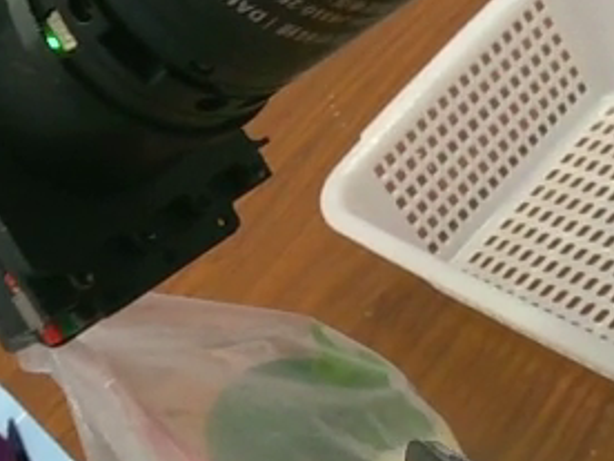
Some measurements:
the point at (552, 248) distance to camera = 0.577 m
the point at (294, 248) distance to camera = 0.679 m
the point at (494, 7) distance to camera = 0.589 m
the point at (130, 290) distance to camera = 0.199 m
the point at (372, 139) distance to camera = 0.551 m
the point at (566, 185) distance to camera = 0.604 m
